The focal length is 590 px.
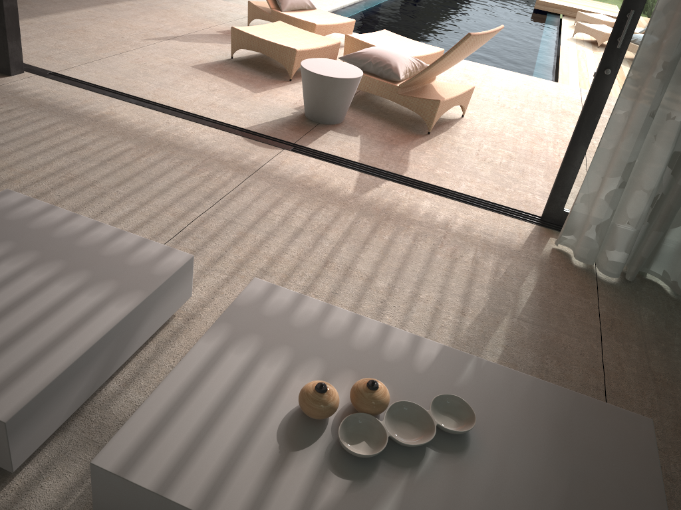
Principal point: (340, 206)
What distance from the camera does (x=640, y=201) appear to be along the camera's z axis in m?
2.91

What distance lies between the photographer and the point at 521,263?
122 inches

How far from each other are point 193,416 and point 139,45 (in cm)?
457

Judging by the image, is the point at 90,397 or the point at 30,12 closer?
the point at 90,397

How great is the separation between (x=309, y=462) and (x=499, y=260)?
6.02 ft

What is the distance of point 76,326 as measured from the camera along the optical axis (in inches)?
72.8

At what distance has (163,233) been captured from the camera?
2811mm

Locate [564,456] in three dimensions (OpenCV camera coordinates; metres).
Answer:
(0.65, 0.73, 1.71)

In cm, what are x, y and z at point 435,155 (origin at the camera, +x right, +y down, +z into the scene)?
(69, -36, 427)

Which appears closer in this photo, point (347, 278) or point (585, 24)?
point (347, 278)

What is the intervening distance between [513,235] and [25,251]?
2463 mm

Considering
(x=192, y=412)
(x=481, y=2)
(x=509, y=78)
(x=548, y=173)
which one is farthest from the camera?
(x=481, y=2)

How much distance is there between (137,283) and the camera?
2.08 m

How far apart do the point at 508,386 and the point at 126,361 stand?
4.33 feet

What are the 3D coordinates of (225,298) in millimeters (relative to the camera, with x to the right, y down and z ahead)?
(-482, 390, 2468)

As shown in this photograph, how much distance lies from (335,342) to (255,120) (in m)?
2.63

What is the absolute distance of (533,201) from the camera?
386 cm

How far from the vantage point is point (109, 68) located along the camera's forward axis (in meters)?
4.76

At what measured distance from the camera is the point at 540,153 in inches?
184

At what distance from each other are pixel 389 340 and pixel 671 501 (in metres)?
1.06

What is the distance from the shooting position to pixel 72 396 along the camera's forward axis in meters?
1.77

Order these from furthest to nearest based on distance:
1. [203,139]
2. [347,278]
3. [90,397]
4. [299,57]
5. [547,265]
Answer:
[299,57] > [203,139] > [547,265] > [347,278] > [90,397]

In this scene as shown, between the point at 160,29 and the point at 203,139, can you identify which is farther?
the point at 160,29
